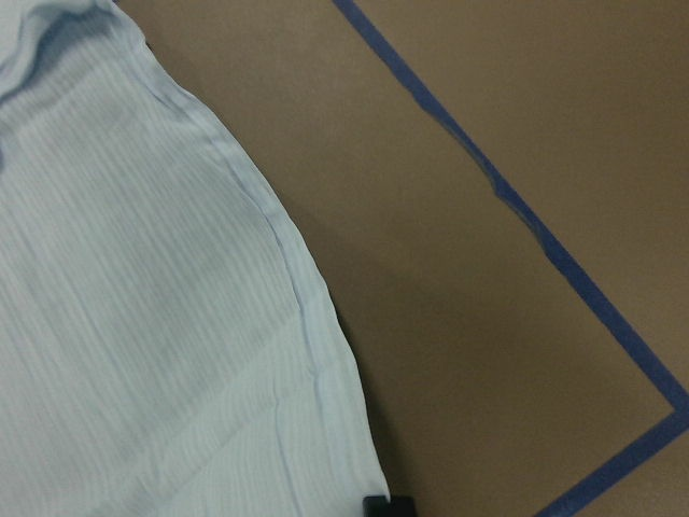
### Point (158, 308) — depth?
About 28.5 cm.

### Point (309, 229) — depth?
About 28.1 cm.

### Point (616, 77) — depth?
About 27.0 cm.

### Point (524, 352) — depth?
About 25.4 cm.

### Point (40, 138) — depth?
About 31.4 cm.

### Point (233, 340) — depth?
About 27.4 cm.

